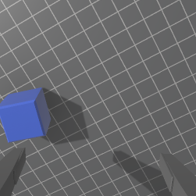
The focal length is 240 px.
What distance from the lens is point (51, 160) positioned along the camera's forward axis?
0.250 metres

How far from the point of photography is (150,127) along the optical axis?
0.793 feet

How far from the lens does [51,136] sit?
24.0 cm

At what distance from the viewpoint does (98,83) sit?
0.728 feet

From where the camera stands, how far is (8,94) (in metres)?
0.218
